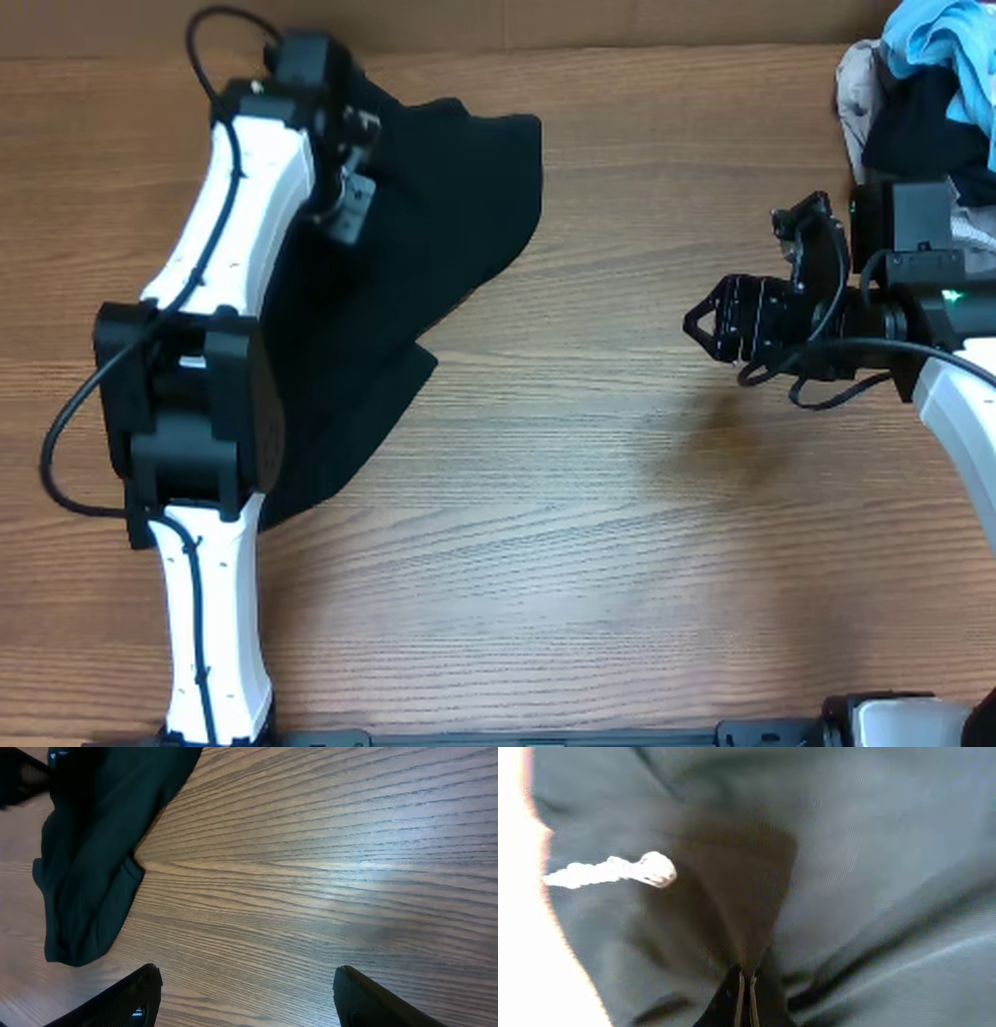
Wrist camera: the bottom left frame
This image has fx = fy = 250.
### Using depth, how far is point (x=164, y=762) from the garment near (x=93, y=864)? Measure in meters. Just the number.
0.192

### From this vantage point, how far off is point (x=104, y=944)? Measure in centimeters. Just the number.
40.0

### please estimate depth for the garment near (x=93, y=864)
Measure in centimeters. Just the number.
37.9

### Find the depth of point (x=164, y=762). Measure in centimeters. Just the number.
30.6

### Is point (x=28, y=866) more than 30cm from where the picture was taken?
yes

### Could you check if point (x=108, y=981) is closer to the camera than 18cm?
no

